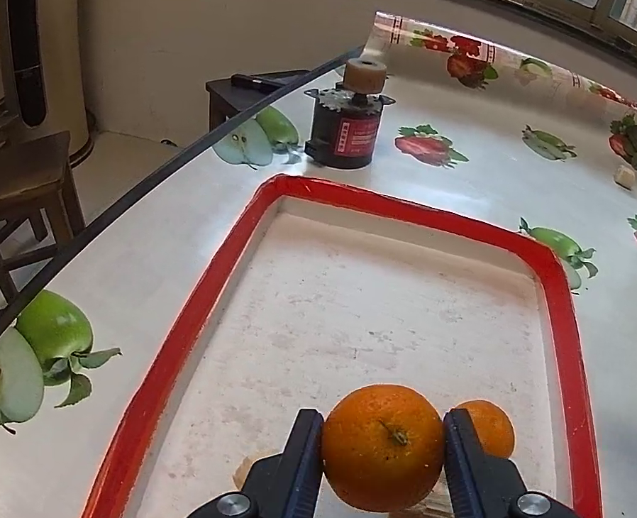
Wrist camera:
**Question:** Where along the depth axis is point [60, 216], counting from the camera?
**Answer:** 87.4 cm

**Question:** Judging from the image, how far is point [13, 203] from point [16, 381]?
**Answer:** 81.1 cm

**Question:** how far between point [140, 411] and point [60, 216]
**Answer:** 89.5 cm

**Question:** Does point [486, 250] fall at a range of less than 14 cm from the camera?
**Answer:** no

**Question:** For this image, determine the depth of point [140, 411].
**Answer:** 16.3 cm

